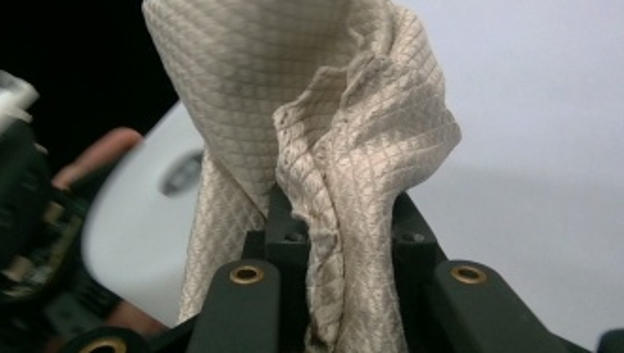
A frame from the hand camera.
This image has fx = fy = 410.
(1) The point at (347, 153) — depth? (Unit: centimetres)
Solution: about 8.7 centimetres
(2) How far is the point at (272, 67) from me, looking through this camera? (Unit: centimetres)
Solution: about 9.4 centimetres
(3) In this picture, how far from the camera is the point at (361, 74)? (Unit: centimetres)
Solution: about 8.8 centimetres
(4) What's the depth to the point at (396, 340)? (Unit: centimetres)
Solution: about 7.3 centimetres
